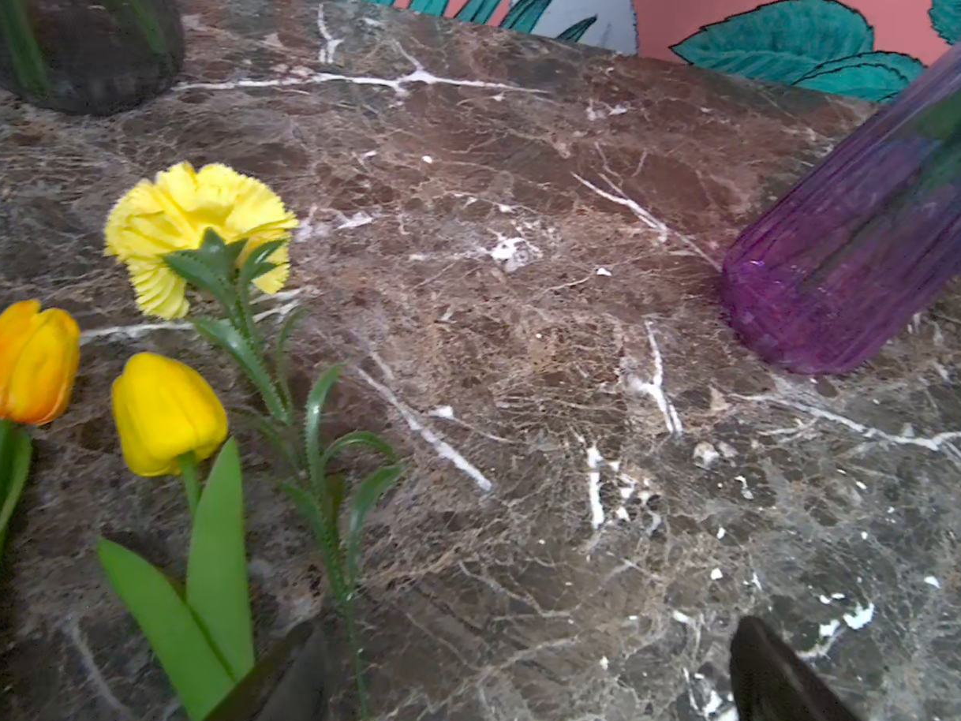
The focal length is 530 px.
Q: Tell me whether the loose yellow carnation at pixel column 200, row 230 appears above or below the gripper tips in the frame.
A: Above.
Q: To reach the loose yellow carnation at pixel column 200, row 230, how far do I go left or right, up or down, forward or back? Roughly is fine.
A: 0.14 m to the left, 0.03 m up, 0.16 m forward.
